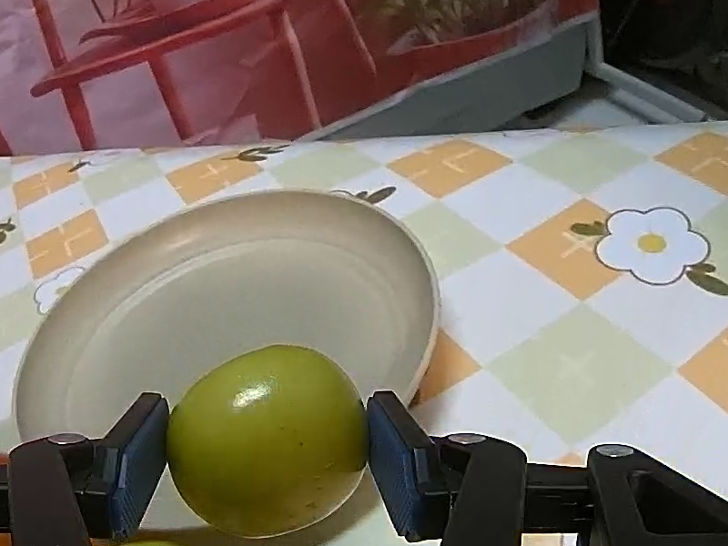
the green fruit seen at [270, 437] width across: 4 cm.
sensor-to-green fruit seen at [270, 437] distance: 12 cm.
